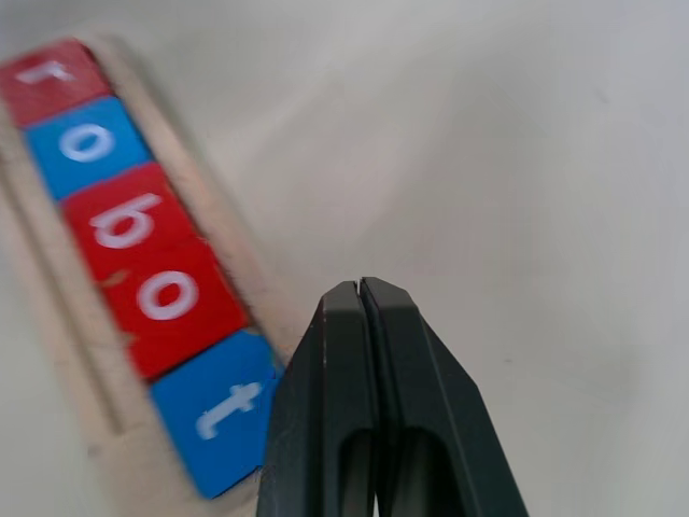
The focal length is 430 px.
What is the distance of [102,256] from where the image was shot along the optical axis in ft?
0.437

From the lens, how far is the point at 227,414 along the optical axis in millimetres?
115

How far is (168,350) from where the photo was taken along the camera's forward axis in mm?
121

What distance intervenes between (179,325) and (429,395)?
0.087 metres

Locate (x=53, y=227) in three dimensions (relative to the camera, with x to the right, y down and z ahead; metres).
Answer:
(-0.095, -0.010, 0.140)

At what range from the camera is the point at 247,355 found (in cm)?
12.1

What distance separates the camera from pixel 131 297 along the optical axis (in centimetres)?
12.8

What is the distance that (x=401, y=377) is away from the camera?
63 mm

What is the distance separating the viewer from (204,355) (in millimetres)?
121

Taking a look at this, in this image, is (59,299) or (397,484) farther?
(59,299)

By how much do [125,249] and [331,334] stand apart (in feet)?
0.306

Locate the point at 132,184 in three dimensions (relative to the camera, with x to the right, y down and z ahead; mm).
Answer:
(-70, -25, 144)

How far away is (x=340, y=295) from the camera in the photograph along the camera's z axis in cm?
8.6

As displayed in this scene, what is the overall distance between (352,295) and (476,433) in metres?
0.036

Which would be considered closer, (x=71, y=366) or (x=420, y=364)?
(x=420, y=364)

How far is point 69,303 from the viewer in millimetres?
131

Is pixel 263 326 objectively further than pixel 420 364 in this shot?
Yes

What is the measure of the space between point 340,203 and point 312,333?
93mm

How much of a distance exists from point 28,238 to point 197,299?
0.065 m

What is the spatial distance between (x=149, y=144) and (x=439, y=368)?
0.461 feet

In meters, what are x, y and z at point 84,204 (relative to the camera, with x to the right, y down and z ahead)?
(-0.085, -0.018, 0.140)
